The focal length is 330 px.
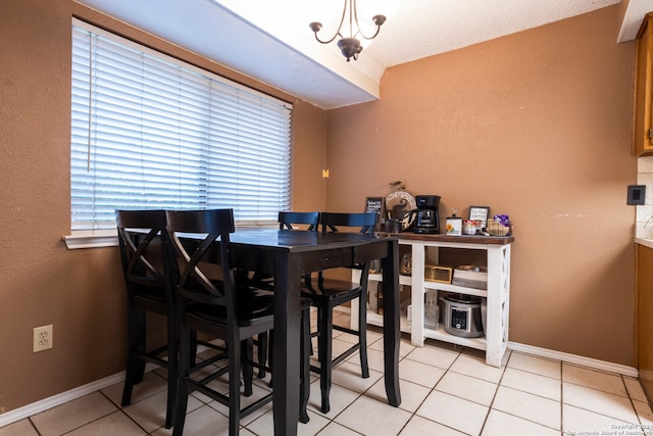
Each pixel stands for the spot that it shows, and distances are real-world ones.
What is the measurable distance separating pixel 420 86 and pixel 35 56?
2.63 metres

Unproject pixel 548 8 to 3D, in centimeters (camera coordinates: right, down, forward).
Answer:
(147, -138, 220)

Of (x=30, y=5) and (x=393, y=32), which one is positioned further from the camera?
(x=393, y=32)

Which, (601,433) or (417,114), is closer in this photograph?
(601,433)

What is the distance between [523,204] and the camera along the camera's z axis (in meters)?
2.45

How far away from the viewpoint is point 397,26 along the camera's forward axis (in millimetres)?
2410

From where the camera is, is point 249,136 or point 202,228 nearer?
point 202,228

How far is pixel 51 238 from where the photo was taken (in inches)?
67.6

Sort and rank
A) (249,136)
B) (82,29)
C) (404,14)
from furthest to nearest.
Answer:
1. (249,136)
2. (404,14)
3. (82,29)

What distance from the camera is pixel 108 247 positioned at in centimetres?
193

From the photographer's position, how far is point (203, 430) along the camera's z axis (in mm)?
1533

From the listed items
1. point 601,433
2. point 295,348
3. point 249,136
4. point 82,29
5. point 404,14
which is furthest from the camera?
point 249,136

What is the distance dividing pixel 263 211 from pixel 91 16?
173 centimetres

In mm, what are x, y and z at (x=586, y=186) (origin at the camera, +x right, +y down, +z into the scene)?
(1744, -212, 2232)

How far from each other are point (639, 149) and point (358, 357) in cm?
215

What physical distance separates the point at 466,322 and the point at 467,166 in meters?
1.21

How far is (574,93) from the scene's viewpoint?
89.4 inches

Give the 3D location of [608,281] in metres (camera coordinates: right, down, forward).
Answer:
(1.85, 0.42, 2.18)

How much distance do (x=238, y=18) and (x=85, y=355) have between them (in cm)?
210

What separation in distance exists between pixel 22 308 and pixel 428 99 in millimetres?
3056

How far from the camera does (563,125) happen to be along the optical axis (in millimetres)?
2309

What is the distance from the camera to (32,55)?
1.64 metres

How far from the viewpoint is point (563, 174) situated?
2.31 meters
